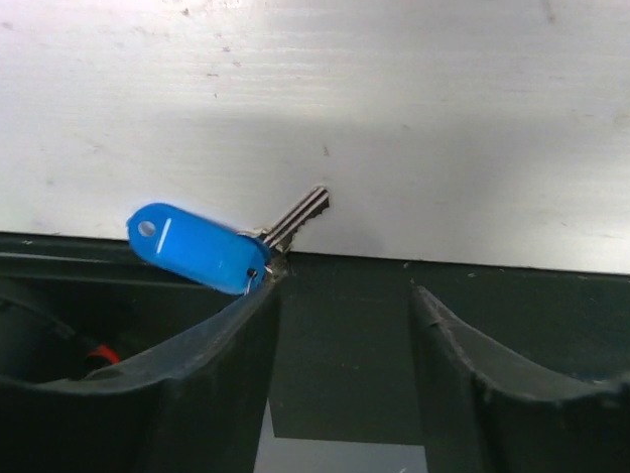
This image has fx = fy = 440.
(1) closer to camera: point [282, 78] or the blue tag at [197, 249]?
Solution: Point [282, 78]
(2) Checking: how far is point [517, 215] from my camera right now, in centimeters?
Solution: 14.1 cm
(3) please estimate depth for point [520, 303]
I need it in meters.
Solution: 0.164 m
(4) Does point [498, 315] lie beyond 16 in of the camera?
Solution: No
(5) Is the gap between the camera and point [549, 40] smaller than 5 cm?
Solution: No
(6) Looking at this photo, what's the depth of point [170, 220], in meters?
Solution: 0.156 m
